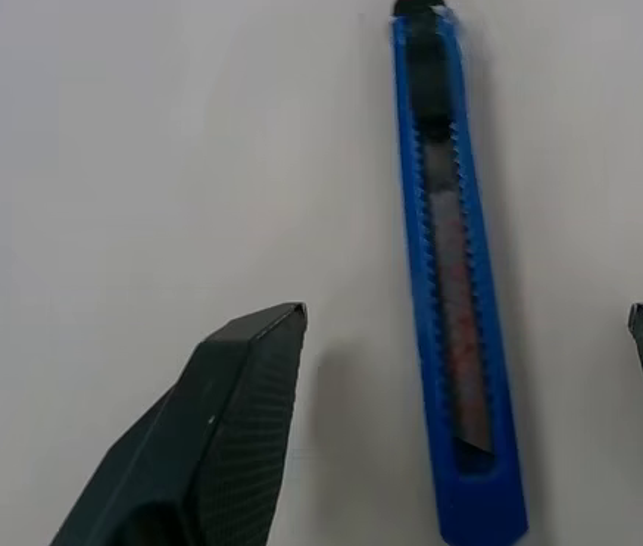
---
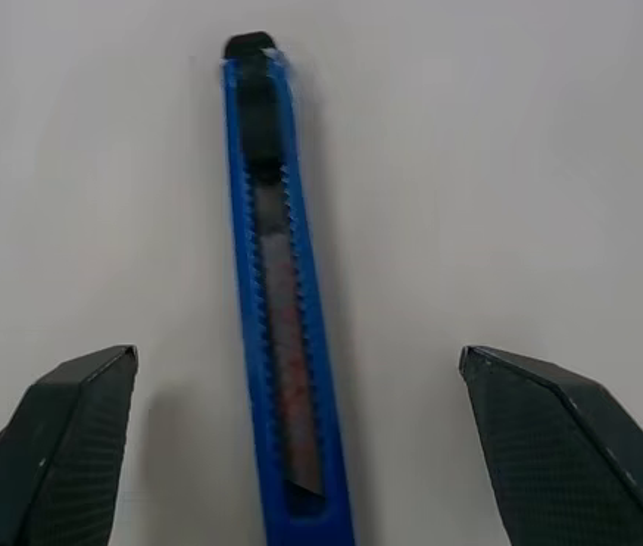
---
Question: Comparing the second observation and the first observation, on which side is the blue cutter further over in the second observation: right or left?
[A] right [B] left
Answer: B

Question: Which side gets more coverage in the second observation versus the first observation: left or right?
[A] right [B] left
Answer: A

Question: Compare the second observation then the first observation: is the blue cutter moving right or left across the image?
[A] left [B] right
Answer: B

